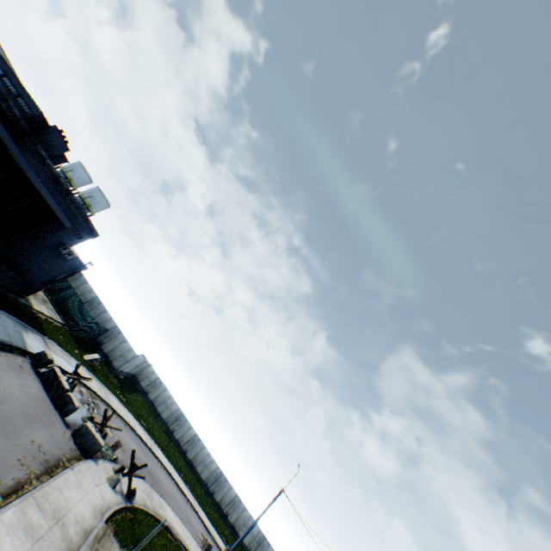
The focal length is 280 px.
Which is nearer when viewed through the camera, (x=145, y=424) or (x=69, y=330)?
(x=69, y=330)

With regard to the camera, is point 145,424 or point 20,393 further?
point 145,424

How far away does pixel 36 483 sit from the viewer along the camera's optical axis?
10.8 meters

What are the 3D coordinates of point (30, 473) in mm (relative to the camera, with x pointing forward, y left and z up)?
(10898, 9689, -7816)

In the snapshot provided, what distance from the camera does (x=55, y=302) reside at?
97.3 feet

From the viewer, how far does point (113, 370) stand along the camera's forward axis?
34.2 m

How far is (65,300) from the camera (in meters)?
30.0

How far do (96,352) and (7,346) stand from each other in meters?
19.9

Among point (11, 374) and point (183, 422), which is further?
point (183, 422)

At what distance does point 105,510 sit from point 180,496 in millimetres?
18714

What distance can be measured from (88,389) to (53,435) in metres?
10.2

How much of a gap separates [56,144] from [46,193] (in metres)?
10.5

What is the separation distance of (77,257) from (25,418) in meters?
14.6

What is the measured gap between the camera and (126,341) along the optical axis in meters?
35.8

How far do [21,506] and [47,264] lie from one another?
59.8 feet

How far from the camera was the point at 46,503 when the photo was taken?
10.3 meters

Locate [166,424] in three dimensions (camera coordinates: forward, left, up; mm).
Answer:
(43906, 17357, -23805)

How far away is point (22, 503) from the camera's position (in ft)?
30.7

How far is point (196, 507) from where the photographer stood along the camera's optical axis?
30.9 meters

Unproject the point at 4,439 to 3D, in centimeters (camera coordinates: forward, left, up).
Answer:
(1077, 1059, -641)

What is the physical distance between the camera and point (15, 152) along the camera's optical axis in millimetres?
14555

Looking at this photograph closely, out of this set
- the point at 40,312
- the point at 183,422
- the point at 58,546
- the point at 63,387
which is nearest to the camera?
the point at 58,546

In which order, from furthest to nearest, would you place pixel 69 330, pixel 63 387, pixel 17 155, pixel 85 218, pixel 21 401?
pixel 69 330, pixel 85 218, pixel 63 387, pixel 17 155, pixel 21 401
